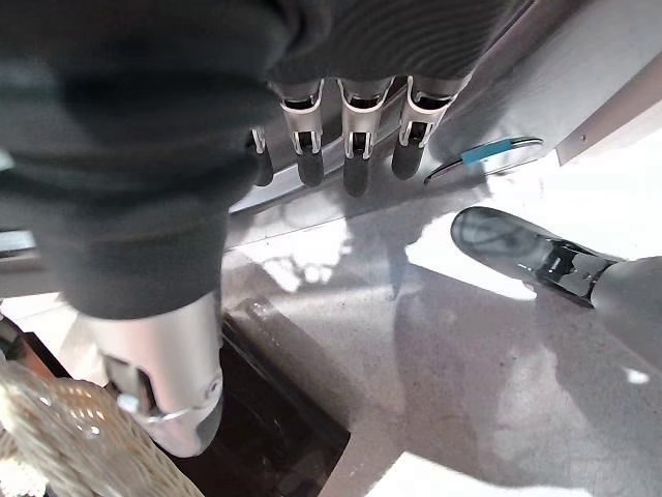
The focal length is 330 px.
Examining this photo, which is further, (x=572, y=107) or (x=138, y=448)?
(x=572, y=107)

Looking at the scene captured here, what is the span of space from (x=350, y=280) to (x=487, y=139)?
0.987 feet

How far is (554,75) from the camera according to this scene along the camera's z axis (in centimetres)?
19.1

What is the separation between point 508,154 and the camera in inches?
11.56

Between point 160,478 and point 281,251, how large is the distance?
42.4 cm

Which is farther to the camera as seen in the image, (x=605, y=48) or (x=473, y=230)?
(x=473, y=230)

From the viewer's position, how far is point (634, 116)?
0.265m

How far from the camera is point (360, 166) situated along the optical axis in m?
0.165

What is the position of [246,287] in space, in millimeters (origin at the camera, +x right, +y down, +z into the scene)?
(-126, 43, 606)

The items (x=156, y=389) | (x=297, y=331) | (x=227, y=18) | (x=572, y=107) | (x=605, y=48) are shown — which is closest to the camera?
(x=227, y=18)

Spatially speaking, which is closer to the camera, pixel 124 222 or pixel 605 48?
pixel 124 222

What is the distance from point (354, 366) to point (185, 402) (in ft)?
1.542

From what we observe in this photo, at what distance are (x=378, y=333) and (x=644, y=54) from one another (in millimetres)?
407

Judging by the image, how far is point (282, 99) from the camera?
119 millimetres

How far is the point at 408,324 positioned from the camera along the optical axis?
492 millimetres

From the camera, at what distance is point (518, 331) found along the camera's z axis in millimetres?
438

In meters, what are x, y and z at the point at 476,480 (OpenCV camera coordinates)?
(0.222, 0.298, 0.450)

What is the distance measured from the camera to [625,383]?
38.8 centimetres

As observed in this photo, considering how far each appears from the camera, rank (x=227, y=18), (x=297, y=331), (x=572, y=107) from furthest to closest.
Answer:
(x=297, y=331), (x=572, y=107), (x=227, y=18)

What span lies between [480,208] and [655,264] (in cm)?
21.3

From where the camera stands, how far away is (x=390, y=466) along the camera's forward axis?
1.610ft

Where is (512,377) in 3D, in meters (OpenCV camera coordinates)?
(0.264, 0.151, 0.438)

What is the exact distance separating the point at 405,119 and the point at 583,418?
1.557 feet
